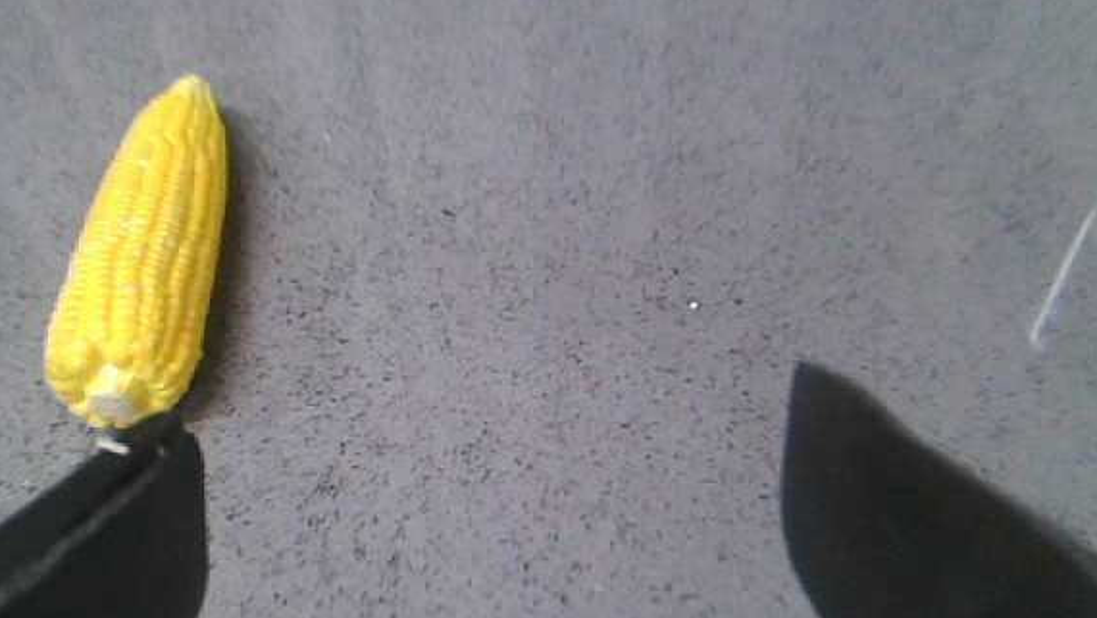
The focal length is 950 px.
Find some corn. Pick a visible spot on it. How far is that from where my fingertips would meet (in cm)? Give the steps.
Where the fingertips would meet: pixel (505, 474), depth ≈ 11.7 cm
Corn: pixel (126, 332), depth ≈ 31.2 cm
Forward = object depth - fingertip depth = 31.2 - 11.7 = 19.5 cm
Right of the fingertips ≈ -11.9 cm
Down from the fingertips ≈ 0.7 cm
Total distance = √(forward² + right² + down²) = √(19.5² + (-11.9)² + 0.7²) = 22.9 cm
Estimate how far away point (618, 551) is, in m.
0.299
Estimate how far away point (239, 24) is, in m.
0.527
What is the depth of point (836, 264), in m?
0.380
